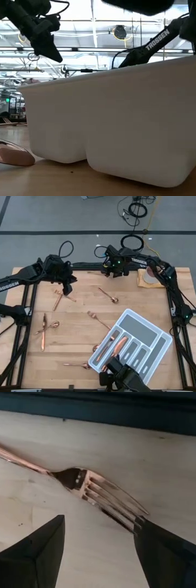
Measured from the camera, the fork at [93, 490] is 12 centimetres away.
